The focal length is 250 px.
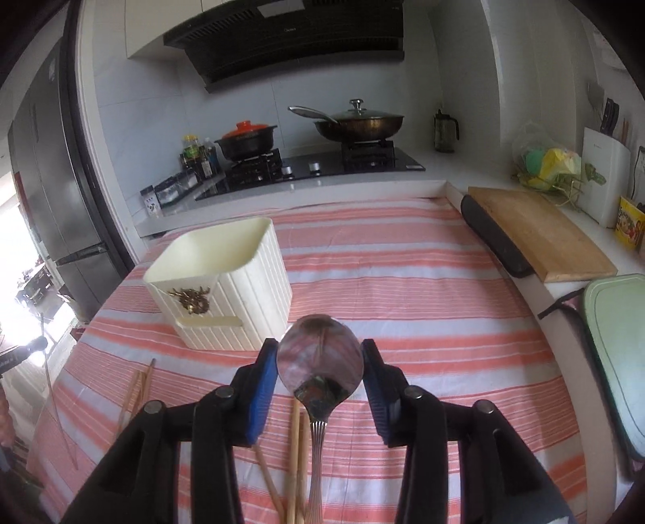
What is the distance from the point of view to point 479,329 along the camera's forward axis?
0.264 metres

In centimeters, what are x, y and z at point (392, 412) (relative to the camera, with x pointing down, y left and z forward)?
(4.6, -2.5, 7.3)

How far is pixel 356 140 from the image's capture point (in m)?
0.705

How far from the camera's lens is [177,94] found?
2.748ft

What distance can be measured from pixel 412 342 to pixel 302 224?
39.0 centimetres

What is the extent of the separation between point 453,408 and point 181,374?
326 millimetres

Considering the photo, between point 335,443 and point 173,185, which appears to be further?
point 173,185

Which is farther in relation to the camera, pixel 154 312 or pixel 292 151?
pixel 292 151

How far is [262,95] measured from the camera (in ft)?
2.967

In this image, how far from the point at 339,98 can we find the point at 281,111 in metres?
0.276

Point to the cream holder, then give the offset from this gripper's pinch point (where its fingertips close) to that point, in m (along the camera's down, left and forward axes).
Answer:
(226, 282), offset (-0.033, 0.091, 0.103)

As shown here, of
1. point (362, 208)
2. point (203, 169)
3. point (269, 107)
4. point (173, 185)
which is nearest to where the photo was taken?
point (362, 208)

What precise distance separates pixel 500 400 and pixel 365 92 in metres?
1.177

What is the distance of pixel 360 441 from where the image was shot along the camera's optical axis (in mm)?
196

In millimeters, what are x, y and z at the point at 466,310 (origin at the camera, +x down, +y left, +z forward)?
(43, -201, 293)

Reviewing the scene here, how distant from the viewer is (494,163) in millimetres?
582

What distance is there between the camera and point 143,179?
2.443ft

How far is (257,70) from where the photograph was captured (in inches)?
29.86

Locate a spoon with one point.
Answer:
[321,359]
